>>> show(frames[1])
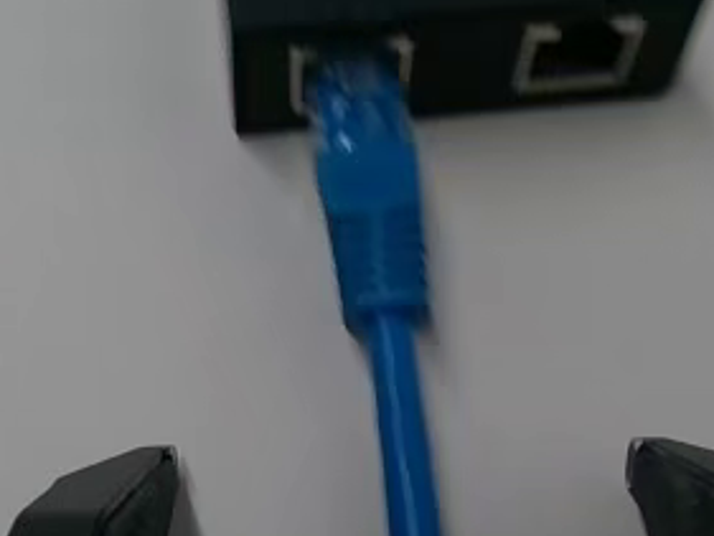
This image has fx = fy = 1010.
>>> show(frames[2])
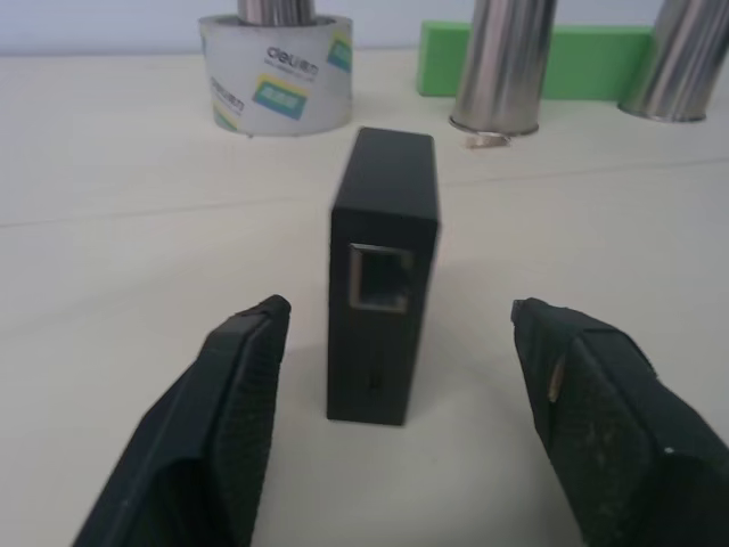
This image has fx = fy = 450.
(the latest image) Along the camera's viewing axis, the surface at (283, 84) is 271 millimetres out.
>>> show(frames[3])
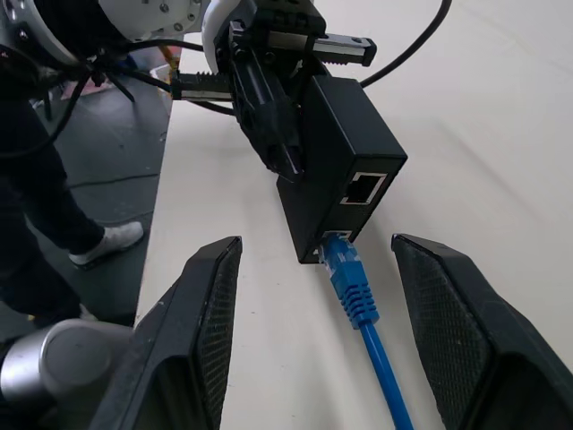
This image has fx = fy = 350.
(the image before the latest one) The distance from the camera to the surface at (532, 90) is 290 millimetres.
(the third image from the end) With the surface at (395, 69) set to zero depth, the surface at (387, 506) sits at -23 millimetres.
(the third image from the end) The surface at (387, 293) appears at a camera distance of 106 millimetres.
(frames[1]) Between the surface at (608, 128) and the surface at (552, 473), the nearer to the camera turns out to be the surface at (552, 473).
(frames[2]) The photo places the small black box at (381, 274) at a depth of 87 millimetres.
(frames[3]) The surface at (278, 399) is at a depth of 163 millimetres.
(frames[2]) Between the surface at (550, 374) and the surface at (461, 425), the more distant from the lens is the surface at (461, 425).
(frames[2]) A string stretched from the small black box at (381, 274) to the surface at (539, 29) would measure 259 millimetres.
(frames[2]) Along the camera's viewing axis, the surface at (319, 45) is 264 millimetres out.
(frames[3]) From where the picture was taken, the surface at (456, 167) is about 256 millimetres away.
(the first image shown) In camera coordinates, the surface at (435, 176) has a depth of 125 millimetres.
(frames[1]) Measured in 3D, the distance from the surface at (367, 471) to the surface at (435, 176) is 40 millimetres.
